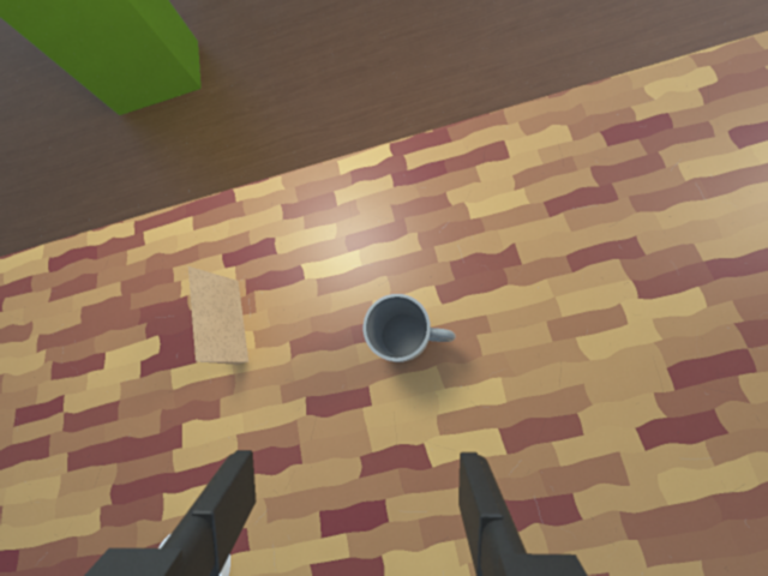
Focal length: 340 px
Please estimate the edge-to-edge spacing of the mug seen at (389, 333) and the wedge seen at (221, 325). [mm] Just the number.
184

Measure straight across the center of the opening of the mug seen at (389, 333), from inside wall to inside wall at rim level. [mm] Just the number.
67

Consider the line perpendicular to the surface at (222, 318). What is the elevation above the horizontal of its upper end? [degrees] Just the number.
11

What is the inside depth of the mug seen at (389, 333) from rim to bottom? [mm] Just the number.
76

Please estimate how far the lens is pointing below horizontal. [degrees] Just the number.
72

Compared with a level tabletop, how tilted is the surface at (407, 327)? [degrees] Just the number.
0

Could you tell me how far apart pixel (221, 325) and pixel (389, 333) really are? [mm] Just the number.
219

